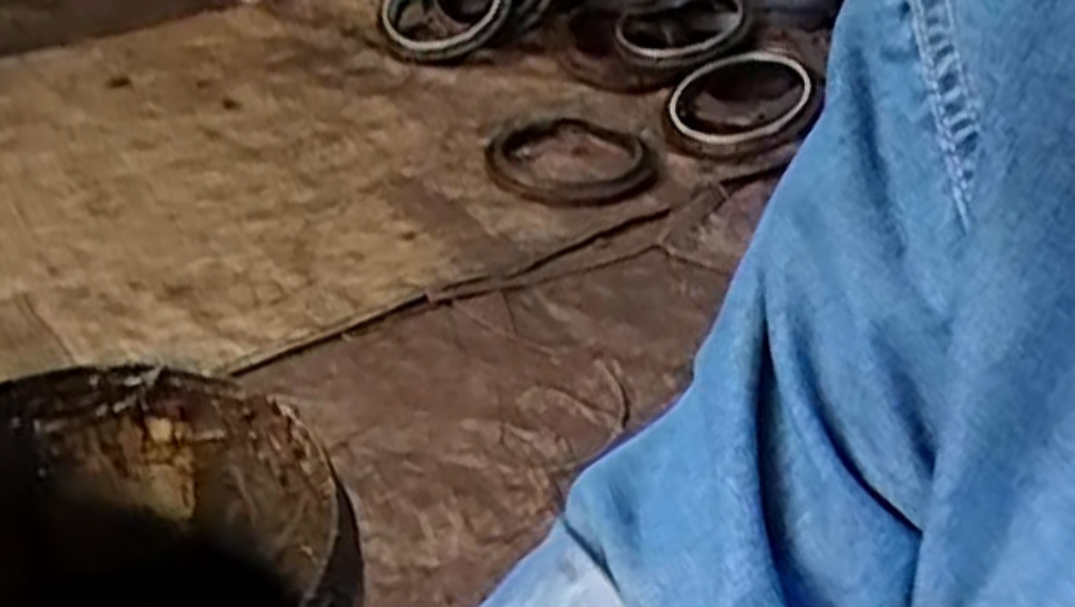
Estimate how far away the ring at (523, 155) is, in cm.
147.3
